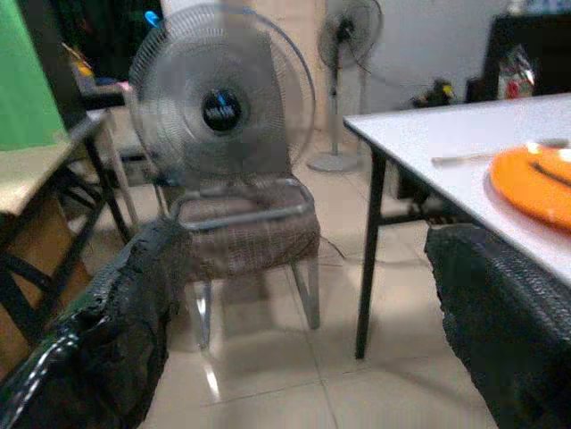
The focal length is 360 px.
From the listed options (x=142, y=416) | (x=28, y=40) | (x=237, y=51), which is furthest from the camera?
(x=237, y=51)

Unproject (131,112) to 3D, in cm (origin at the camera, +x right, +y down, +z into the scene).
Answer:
(-37.7, -24.0, 88.0)

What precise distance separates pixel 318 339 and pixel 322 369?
0.110 meters

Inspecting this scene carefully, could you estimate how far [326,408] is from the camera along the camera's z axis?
90.5 centimetres

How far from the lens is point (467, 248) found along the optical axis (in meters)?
0.080

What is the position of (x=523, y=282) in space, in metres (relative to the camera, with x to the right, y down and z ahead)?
(0.044, 0.013, 0.066)

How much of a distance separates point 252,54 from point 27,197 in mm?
564

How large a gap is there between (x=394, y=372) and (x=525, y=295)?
1.029 meters

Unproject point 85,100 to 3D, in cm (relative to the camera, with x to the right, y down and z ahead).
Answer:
(-55.9, -30.6, 100.2)

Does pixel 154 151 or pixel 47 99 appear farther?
pixel 154 151

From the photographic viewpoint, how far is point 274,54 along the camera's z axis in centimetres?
86.6

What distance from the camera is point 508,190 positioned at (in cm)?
40.2

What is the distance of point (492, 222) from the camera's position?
378mm

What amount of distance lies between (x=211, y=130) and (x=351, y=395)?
75.3cm

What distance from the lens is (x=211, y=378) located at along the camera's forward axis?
1.024 meters

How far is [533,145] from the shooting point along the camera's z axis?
0.512 metres

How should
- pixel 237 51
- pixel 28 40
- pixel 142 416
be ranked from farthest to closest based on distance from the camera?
pixel 237 51, pixel 28 40, pixel 142 416

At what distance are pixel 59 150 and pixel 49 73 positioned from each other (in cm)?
16.9

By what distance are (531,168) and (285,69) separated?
1.957ft

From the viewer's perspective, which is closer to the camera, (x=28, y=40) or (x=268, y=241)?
(x=28, y=40)

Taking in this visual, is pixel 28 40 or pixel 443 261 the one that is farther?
pixel 28 40

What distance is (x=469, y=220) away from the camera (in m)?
0.399

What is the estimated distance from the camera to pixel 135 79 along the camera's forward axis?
853mm
